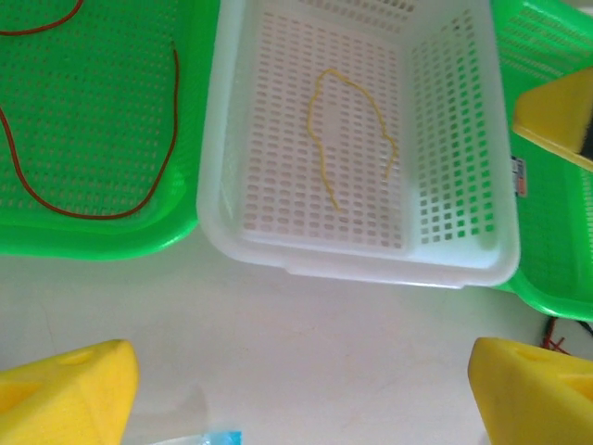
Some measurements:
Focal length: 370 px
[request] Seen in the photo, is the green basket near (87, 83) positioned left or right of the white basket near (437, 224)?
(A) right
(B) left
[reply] B
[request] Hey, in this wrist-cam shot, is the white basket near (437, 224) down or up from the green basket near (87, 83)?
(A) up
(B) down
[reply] B
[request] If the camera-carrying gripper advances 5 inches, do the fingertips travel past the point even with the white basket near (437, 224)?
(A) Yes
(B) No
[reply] B
